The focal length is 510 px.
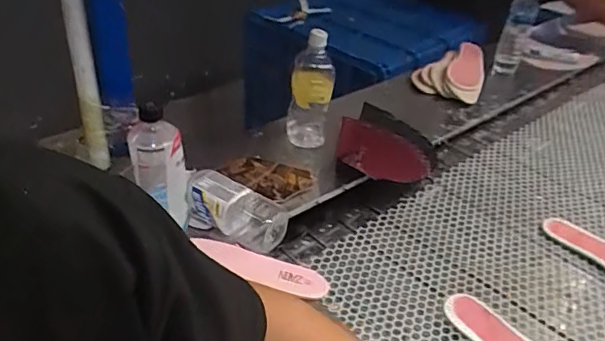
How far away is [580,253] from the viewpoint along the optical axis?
83.4cm

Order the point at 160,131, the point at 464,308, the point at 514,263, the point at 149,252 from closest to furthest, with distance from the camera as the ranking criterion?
1. the point at 149,252
2. the point at 160,131
3. the point at 464,308
4. the point at 514,263

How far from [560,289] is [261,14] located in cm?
99.7

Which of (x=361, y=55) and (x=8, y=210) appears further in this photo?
(x=361, y=55)

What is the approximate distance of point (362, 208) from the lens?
3.142 feet

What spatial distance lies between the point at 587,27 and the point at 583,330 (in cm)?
95.1

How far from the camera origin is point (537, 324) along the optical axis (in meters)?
0.730

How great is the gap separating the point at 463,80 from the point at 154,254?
104.9cm

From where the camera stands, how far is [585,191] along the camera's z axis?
0.992m

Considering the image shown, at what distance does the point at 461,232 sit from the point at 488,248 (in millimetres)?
55

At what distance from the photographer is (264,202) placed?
754 mm

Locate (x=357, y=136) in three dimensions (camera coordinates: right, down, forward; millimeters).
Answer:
(109, -67, 1011)

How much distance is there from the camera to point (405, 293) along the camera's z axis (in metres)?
0.801

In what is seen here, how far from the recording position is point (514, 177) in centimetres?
100.9

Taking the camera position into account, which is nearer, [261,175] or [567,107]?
[261,175]

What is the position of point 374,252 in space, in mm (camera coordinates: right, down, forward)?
(124, 141, 880)

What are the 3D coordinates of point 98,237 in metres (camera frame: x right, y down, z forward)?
(-0.087, 0.029, 0.219)

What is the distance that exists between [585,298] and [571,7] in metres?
0.875

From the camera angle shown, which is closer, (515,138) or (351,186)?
(351,186)

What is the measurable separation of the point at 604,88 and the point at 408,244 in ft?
2.652

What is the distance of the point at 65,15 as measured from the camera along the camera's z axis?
1.963 ft

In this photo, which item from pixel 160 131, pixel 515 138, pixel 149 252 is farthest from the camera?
pixel 515 138

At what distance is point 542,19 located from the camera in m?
1.429
